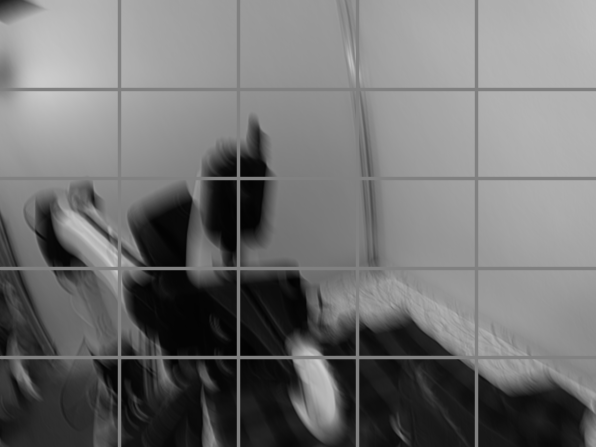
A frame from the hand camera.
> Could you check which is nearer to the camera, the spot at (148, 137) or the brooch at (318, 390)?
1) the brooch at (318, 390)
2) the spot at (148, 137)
1)
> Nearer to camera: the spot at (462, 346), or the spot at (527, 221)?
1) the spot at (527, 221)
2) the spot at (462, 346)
1)
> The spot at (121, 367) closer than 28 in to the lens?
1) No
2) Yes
2)
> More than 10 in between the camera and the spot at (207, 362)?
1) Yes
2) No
2)
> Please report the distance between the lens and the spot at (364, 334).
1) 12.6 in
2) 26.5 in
2)
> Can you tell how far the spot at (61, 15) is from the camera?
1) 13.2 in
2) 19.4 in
2)
